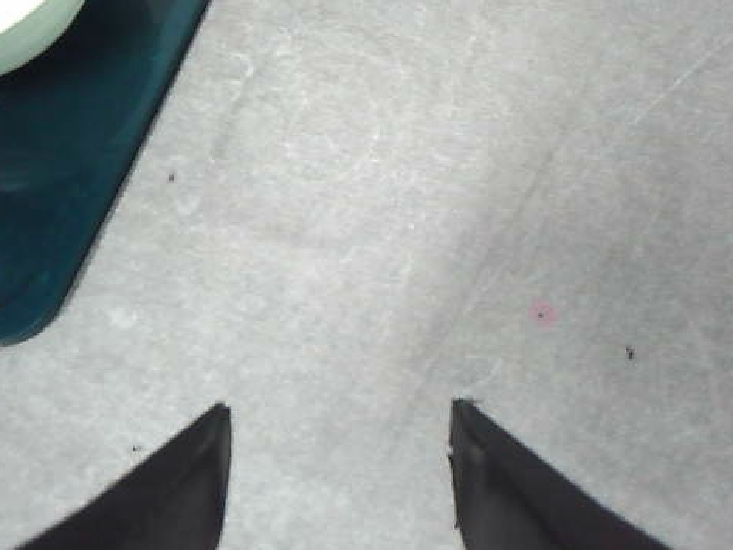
At what distance from the camera does the spot at (298, 429) appear?
Answer: 26 cm.
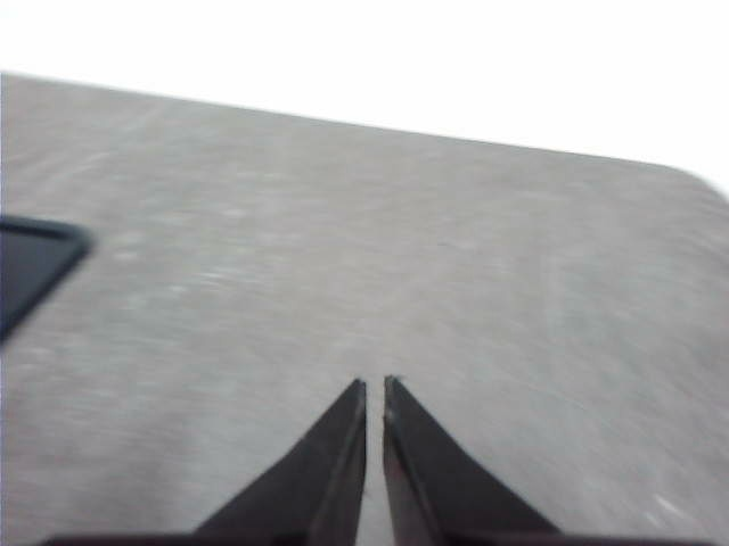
At what distance from the camera does the tray near (27, 274) appear?
Answer: 34 cm.
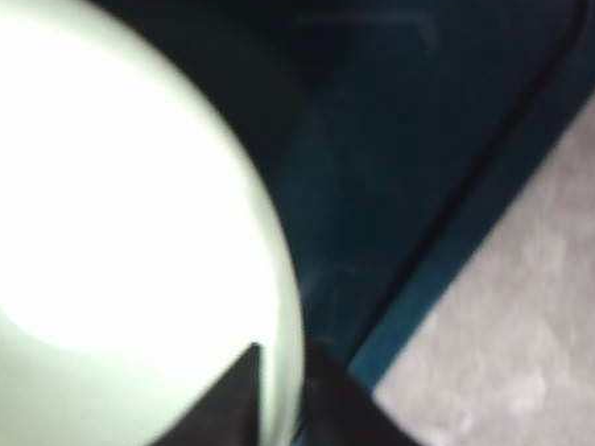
At what distance from the camera does the spot at (441, 98) appear?
Answer: 14 cm.
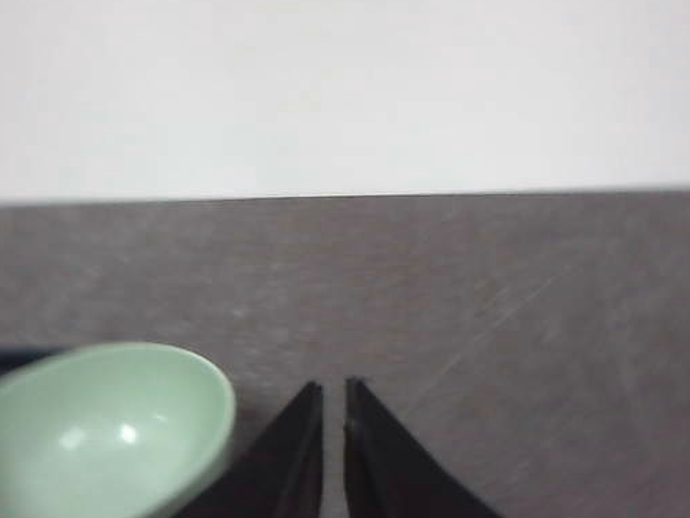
At what distance from the camera does the bowl near (75, 453) appear?
Answer: 35 cm.
